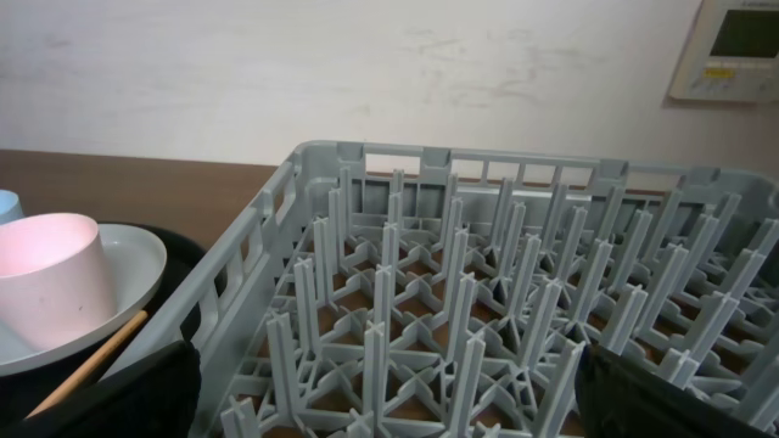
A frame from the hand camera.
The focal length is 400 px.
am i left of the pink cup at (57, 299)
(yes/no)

No.

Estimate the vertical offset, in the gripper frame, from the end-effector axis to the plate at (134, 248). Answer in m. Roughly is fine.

0.12 meters down.

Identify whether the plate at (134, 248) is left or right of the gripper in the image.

Left.

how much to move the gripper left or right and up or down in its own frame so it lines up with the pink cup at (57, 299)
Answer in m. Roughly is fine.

0.23 meters left / 0.10 meters down.

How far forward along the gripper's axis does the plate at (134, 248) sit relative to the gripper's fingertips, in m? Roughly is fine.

Approx. 0.28 meters.

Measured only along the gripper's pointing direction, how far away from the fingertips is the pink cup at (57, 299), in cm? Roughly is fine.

Approx. 15 centimeters.

